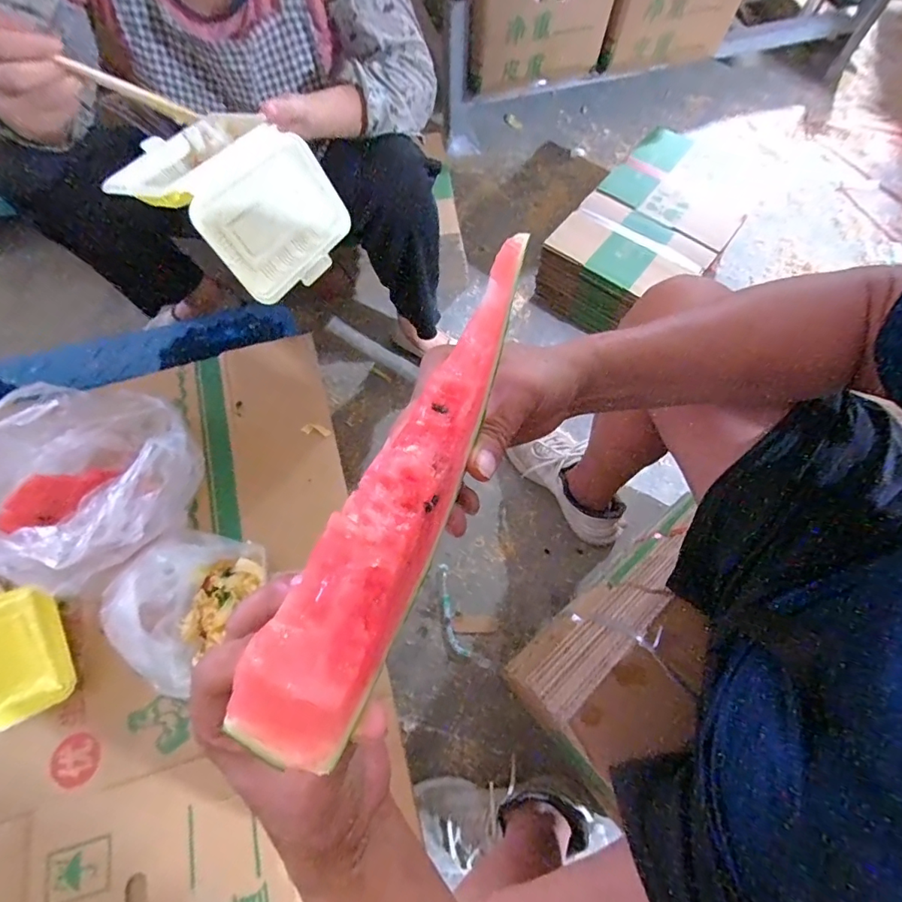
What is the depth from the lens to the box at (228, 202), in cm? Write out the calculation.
Edge pixels: (149, 137), (329, 267)
Physical size parallel to the image plane: about 22.3 cm
Size in pixels = sqrt((329 - 149)^2 + (267 - 137)^2) = 222 px
Focal length: about 470 px
Depth = focal length * physical size / size in pixels = 470 * 22.3 / 222 = 47.2 cm
